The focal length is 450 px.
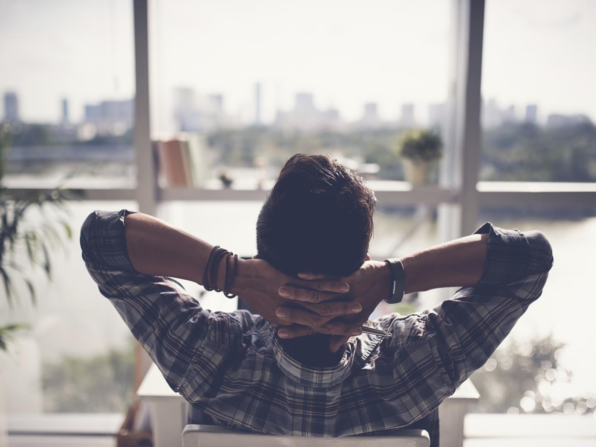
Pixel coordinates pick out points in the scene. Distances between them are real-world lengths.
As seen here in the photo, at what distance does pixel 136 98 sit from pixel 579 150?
84.4 inches

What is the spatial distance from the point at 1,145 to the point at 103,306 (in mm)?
901

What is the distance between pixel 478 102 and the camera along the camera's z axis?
80.6 inches

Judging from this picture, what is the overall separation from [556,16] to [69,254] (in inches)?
104

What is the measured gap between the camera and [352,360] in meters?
0.96

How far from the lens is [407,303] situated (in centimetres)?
195

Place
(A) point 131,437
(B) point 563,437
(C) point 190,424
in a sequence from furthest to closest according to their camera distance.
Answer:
(B) point 563,437
(A) point 131,437
(C) point 190,424

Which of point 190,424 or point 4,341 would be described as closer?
point 190,424

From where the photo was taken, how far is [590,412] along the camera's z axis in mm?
2279

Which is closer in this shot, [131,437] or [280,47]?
[131,437]

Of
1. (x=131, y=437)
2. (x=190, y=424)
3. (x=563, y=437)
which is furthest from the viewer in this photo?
(x=563, y=437)

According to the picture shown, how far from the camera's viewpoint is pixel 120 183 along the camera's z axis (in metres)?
2.25

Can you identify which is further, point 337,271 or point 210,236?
point 210,236

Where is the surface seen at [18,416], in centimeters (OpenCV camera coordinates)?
(-144, 100, 232)

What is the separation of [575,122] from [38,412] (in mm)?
3069

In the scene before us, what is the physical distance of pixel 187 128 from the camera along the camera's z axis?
7.64 feet

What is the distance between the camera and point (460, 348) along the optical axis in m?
0.92

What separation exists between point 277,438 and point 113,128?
1867mm

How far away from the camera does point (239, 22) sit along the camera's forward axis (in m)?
2.18

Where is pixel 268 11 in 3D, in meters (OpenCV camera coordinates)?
(-0.14, -1.03, 2.18)

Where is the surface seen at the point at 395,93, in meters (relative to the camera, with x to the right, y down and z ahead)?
(0.49, -0.65, 2.23)

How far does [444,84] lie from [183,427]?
190 cm

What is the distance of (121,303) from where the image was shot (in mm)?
930
